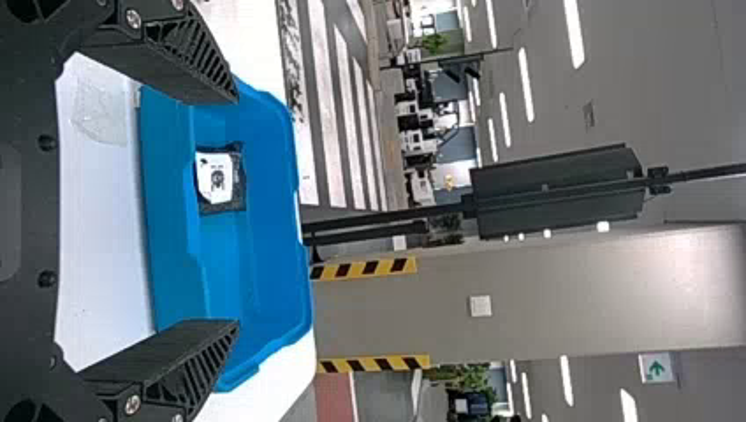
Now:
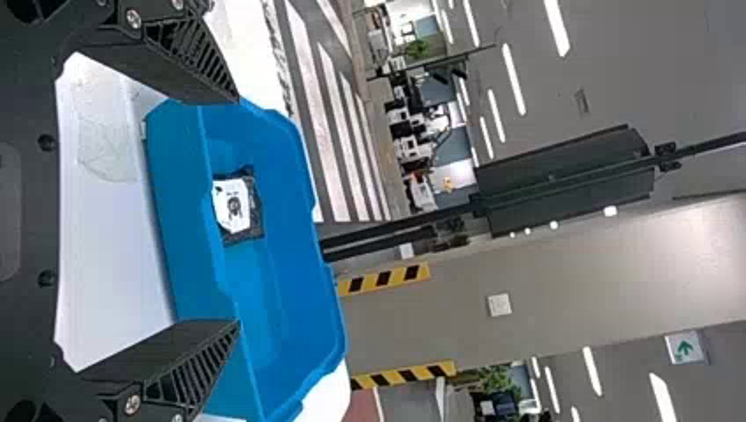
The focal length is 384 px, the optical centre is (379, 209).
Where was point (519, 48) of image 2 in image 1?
[535, 53]
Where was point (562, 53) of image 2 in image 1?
[576, 64]
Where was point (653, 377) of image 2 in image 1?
[623, 393]
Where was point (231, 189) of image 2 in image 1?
[216, 162]
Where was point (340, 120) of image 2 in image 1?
[347, 105]
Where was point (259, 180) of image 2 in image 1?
[245, 157]
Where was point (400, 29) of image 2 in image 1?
[419, 20]
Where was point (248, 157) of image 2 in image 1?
[239, 134]
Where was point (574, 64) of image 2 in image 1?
[586, 76]
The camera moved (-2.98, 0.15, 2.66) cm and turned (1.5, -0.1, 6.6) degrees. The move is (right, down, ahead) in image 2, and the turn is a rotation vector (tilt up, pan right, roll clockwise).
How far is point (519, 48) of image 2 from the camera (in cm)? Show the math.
Match in image 1: (535, 53)
Lens distortion: small
Corrected for the turn = (535, 53) rotated by (-1.5, 0.1, -6.6) degrees = (516, 48)
Parallax in x = 516 - 519 = -3 px, too small to triangulate
Depth by eye: about 581.3 cm
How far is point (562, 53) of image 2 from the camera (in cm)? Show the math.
Match in image 1: (576, 64)
Lens distortion: small
Corrected for the turn = (576, 64) rotated by (-1.5, 0.1, -6.6) degrees = (558, 54)
Parallax in x = 558 - 562 = -4 px, too small to triangulate
Depth by eye: about 442.4 cm
